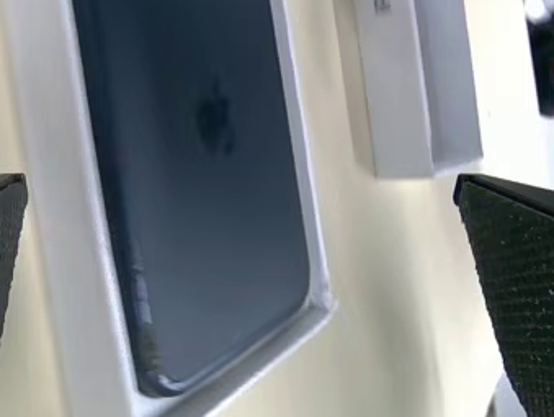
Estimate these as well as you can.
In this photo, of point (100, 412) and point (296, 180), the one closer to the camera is point (100, 412).
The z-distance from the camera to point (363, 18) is 30.9cm.
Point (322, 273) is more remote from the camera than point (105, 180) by 8.4cm.
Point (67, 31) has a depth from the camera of 12.0cm.
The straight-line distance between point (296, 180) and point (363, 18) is 14.4cm.
